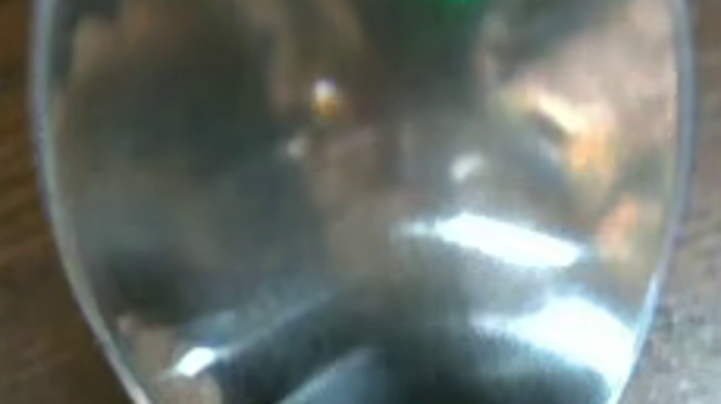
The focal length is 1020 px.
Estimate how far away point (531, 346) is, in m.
0.078
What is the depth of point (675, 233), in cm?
7.8
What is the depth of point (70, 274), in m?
0.077
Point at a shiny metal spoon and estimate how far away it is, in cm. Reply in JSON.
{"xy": [368, 54], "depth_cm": 7.1}
